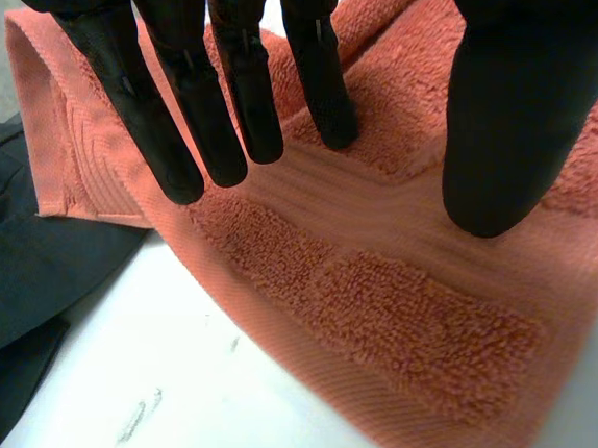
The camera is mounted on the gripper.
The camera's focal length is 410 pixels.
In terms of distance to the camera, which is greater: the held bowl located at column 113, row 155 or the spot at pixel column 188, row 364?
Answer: I can't tell, because I don't see any held bowl.
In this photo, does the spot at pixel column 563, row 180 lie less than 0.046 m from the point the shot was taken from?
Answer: no
